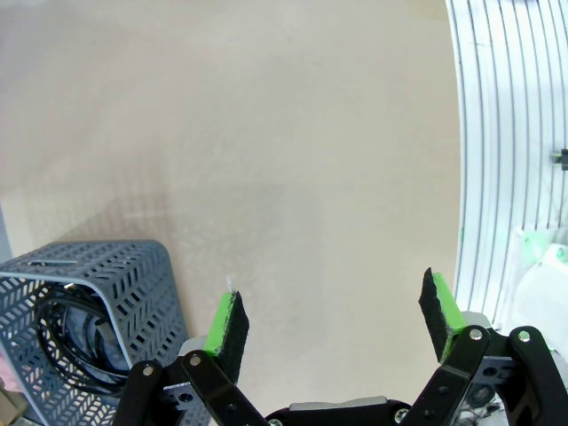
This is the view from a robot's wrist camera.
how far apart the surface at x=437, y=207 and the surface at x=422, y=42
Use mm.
I'd say 161 mm.

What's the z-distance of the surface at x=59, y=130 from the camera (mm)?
Close to 307 mm.

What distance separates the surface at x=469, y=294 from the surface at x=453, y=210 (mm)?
Just about 256 mm.

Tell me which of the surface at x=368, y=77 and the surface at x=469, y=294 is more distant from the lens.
That would be the surface at x=469, y=294.

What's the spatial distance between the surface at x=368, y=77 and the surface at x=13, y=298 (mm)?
Looks like 470 mm.

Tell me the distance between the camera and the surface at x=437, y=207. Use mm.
Close to 292 mm.

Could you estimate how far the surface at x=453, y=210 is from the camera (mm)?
About 291 mm.

